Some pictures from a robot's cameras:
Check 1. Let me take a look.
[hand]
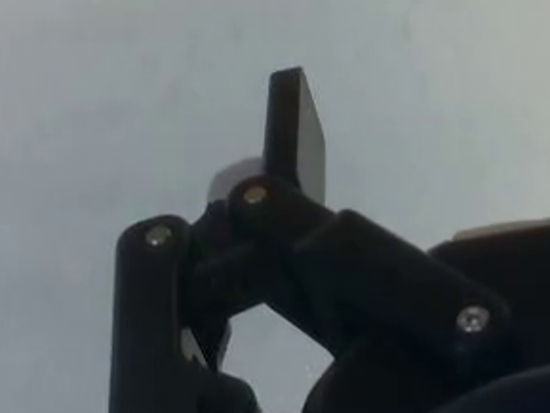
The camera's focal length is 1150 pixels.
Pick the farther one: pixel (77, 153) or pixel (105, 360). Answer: pixel (105, 360)
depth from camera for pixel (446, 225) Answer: 52.4 centimeters
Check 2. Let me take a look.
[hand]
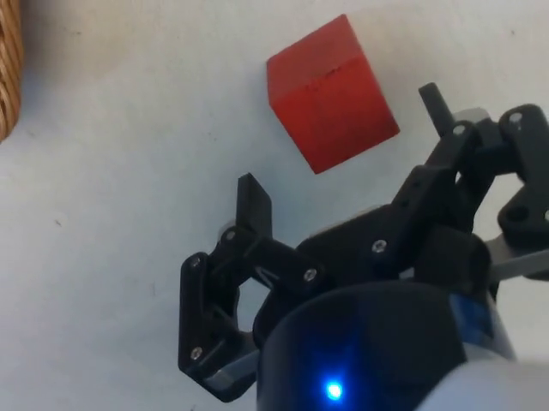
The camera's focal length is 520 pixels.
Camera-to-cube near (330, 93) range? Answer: 24.3 centimeters
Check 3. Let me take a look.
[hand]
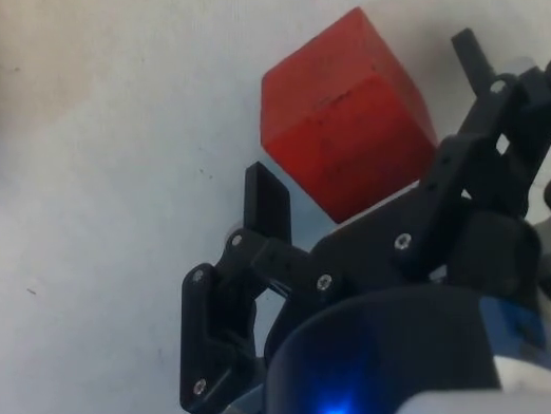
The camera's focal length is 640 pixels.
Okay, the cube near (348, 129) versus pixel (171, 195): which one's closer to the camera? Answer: the cube near (348, 129)
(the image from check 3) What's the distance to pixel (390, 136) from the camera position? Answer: 22.1 centimeters
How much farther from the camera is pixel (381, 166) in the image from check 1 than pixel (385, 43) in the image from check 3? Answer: 25.5 centimeters
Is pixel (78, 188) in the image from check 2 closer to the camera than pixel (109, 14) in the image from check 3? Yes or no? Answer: no
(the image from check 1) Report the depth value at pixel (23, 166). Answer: 50.5 centimeters
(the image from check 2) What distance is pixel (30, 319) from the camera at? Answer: 41.2 centimeters
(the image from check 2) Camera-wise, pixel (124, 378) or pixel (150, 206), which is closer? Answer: pixel (150, 206)
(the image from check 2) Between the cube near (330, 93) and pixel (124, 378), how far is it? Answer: 34.5 centimeters
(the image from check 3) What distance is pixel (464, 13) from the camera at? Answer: 24.5 centimeters
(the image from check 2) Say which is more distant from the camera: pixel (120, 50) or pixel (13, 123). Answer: pixel (120, 50)
